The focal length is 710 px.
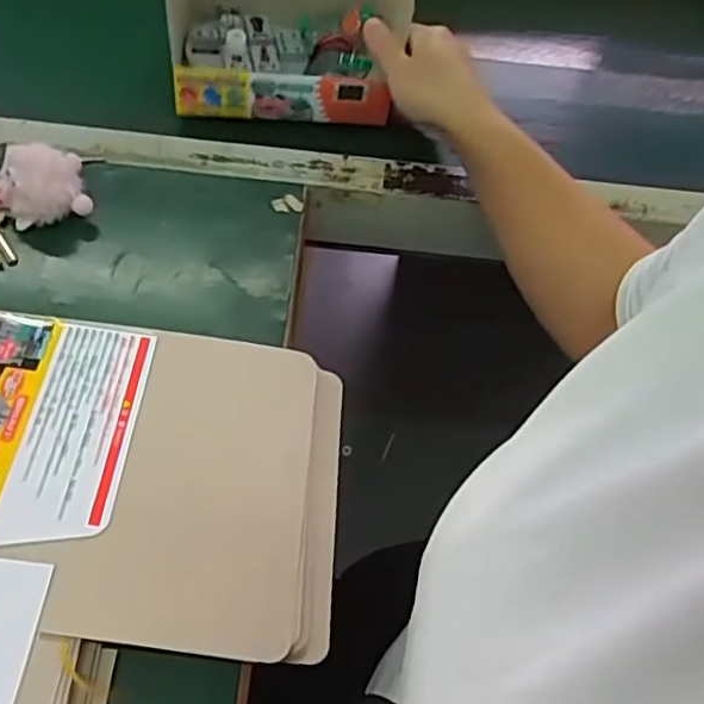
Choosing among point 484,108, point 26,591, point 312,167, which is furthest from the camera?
point 312,167

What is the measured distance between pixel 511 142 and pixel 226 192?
0.21m

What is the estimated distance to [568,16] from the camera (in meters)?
0.86

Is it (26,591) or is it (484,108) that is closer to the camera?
(26,591)

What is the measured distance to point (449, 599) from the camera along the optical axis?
0.27 metres

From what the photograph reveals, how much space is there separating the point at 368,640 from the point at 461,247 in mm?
302

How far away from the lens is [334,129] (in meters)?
0.57

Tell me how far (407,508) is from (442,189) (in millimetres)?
893

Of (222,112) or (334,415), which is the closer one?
(334,415)

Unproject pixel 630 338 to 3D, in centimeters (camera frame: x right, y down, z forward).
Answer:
(9.9, -0.5, 26.2)

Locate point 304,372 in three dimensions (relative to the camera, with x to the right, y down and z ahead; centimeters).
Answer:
(-2.9, 1.2, 43.0)

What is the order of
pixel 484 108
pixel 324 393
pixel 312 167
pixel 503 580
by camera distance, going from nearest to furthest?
pixel 503 580 → pixel 324 393 → pixel 484 108 → pixel 312 167

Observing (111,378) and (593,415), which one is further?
(111,378)

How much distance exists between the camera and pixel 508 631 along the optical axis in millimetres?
238

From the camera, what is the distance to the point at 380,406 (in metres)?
1.32

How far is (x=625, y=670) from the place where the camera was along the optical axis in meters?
0.21

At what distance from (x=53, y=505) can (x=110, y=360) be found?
0.290ft

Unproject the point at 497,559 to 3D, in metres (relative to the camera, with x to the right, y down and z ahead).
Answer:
(0.051, 0.073, 0.257)

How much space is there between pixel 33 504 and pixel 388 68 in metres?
0.39

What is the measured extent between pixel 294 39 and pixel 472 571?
49.7 cm

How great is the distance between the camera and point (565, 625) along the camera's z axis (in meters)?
0.22

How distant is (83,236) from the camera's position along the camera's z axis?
47.6cm

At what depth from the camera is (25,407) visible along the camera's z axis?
0.37m
